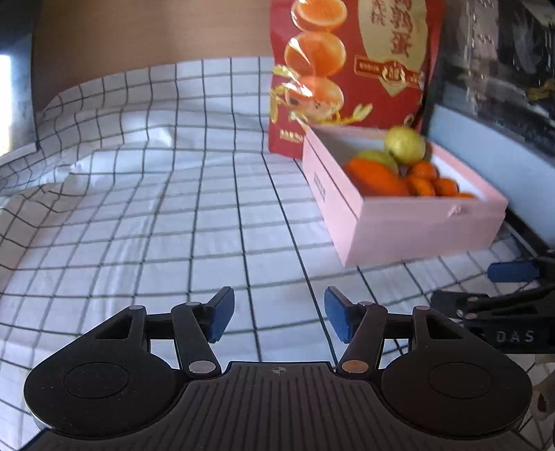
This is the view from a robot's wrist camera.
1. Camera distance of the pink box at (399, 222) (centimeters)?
19.1 cm
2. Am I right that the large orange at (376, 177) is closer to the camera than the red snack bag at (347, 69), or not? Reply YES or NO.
YES
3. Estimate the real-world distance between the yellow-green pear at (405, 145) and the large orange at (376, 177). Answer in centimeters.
13.0 cm
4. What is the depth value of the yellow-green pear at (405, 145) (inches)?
11.7 in
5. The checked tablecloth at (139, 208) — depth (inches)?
11.0 in
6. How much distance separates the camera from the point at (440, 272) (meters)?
0.208 m
